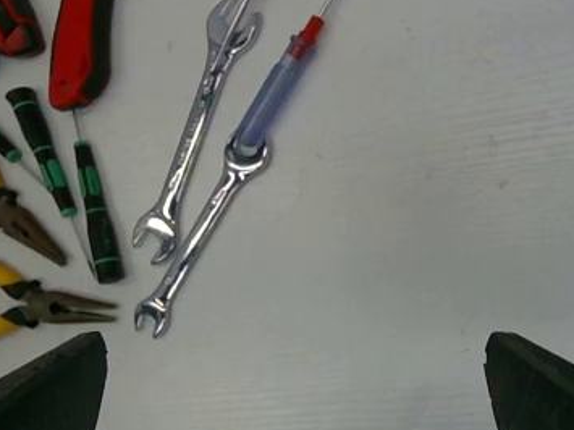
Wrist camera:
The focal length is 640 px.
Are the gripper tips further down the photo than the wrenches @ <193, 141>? yes
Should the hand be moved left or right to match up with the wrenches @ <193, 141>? left
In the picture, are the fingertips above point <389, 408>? yes
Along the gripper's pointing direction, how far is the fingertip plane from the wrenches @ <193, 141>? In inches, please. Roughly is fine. about 9 inches
